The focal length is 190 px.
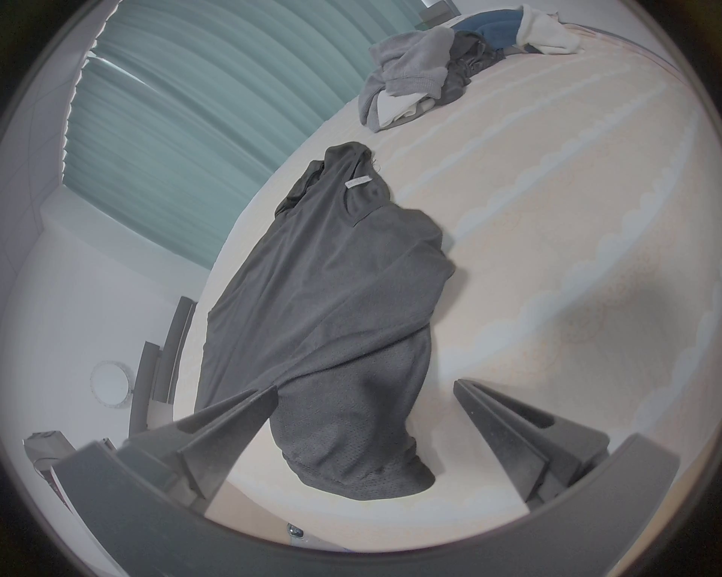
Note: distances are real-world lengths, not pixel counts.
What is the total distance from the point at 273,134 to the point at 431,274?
5.486 feet

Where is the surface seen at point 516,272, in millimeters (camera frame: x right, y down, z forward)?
(88, -9, 93)

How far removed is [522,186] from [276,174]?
3.819 ft

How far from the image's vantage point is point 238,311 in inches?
13.27

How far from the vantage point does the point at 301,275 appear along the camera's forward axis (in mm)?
228

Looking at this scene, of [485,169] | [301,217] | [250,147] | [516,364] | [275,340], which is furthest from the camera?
[250,147]

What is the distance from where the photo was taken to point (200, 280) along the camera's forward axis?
203.0 centimetres

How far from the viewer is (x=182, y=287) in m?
1.818

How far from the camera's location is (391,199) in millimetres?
189

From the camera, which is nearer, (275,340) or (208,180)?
(275,340)

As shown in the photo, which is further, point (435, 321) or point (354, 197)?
point (354, 197)

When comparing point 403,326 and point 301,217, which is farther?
point 301,217

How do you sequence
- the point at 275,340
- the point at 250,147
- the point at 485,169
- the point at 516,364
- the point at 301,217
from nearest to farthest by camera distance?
1. the point at 516,364
2. the point at 485,169
3. the point at 275,340
4. the point at 301,217
5. the point at 250,147

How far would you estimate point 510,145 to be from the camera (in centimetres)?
12.0

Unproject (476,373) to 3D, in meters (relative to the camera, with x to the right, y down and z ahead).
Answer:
(0.060, 0.044, 0.087)

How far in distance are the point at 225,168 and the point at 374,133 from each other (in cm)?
164.3

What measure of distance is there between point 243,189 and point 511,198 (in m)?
1.943

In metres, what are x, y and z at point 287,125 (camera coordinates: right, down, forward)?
(-0.527, -1.182, 1.103)

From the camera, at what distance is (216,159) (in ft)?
3.830

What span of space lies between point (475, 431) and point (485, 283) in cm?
8.0

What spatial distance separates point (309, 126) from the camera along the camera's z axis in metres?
1.138

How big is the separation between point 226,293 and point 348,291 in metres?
0.453

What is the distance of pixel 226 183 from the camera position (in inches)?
53.70
